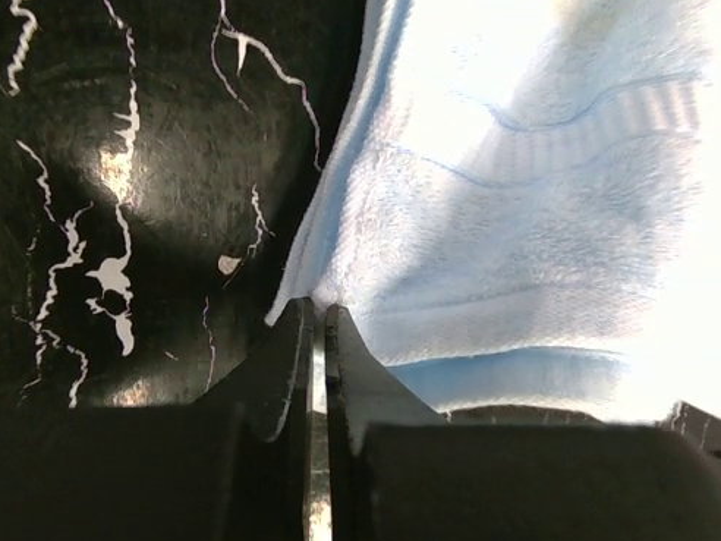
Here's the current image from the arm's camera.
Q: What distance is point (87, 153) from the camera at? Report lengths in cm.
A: The camera is 13.3 cm from point (87, 153).
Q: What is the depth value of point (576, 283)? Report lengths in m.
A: It's 0.167 m away.
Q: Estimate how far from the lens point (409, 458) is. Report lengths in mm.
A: Maybe 33 mm.
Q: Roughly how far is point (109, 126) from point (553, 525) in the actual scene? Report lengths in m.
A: Best guess: 0.134 m.
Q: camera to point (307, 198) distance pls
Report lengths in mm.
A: Maybe 168 mm.
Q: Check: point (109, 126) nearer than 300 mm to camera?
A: Yep.
